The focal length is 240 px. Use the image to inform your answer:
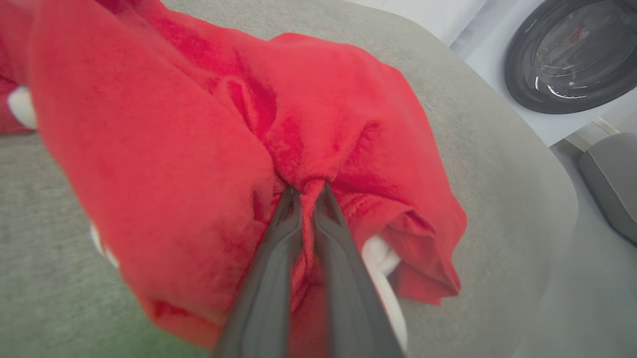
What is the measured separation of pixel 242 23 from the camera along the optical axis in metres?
0.21

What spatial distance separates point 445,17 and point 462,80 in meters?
0.66

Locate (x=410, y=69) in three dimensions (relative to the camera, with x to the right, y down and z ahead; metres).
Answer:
(0.114, -0.124, 0.297)

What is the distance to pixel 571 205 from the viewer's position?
0.32 meters

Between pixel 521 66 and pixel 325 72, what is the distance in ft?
4.03

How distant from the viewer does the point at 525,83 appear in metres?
0.99

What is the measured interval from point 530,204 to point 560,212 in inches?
3.12

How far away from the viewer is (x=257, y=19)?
22.4 centimetres

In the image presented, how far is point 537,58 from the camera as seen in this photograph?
89.9 centimetres

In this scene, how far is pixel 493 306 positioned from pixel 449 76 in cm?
30.5

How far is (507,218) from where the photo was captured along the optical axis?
0.738 ft

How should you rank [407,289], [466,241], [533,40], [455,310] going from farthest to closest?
[533,40], [466,241], [455,310], [407,289]

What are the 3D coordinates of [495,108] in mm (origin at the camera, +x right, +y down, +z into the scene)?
(269, -95, 360)

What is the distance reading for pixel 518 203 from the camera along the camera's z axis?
0.815ft

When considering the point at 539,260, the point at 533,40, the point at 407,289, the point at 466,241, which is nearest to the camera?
the point at 407,289

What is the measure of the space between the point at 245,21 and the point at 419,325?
26.2 centimetres

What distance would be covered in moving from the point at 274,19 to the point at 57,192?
22.4 centimetres

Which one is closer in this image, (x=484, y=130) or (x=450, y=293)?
(x=450, y=293)

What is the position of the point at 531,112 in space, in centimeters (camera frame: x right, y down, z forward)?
(96.7, -26.4, 106.2)

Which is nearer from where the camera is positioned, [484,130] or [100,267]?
[100,267]

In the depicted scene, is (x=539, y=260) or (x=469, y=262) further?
(x=539, y=260)

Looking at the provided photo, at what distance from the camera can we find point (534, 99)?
3.317ft

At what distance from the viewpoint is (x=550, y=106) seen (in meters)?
0.98
